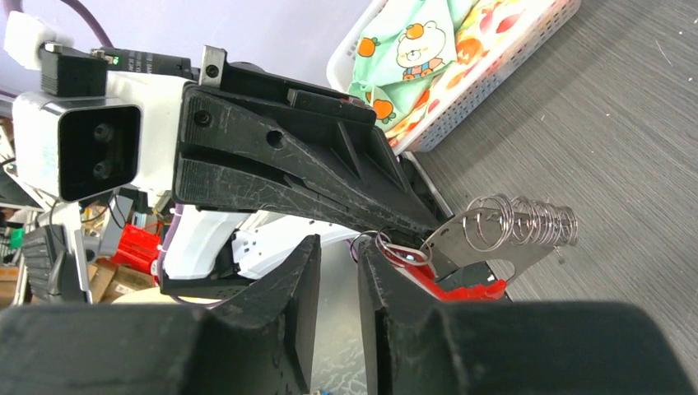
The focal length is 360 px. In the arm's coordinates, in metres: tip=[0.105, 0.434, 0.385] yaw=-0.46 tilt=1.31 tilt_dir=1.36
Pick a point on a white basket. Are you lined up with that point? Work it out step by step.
White basket: at (509, 51)
Where the gripper would land if it went straight down: (555, 295)
Error right in the picture: about 0.018 m (measured parallel to the ground, though from here the point appears left of the landing spot)
Error up in the picture: about 0.283 m
Picture right, in the arm's axes = (cos(yaw), sin(yaw)) = (cos(-0.46), sin(-0.46)) = (0.896, -0.444)
Picture up, in the arm's axes = (-sin(yaw), cos(yaw)) = (0.444, 0.896)
Move = error right * picture right + error up * picture up = 0.018 * (0.896, -0.444) + 0.283 * (0.444, 0.896) = (0.142, 0.246) m
New position = tip + move = (0.105, 0.434) + (0.142, 0.246) = (0.247, 0.680) m
Length of the move = sqrt(0.142^2 + 0.246^2) = 0.284 m
Lined up (within 0.02 m)? 0.284 >= 0.02, so no
